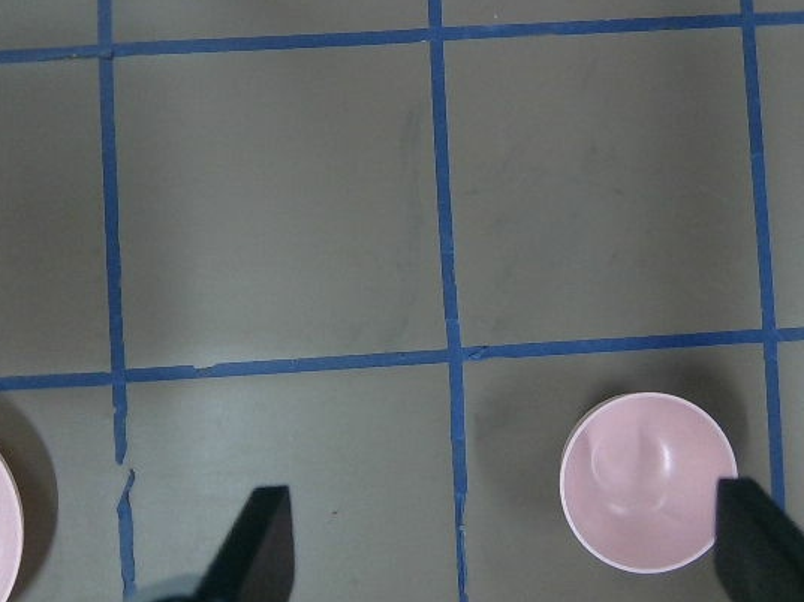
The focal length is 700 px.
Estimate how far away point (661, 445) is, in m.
0.503
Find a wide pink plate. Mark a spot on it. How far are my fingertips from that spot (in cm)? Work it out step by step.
Where the fingertips would meet: at (499, 498), depth ≈ 16.0 cm
Wide pink plate: at (646, 458), depth ≈ 50.6 cm
Forward = object depth - fingertip depth = 50.6 - 16.0 = 34.6 cm
Right of the fingertips ≈ 13.3 cm
Down from the fingertips ≈ 9.6 cm
Distance = √(forward² + right² + down²) = √(34.6² + 13.3² + 9.6²) = 38.3 cm
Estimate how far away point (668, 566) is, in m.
0.466
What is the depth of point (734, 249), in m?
0.516
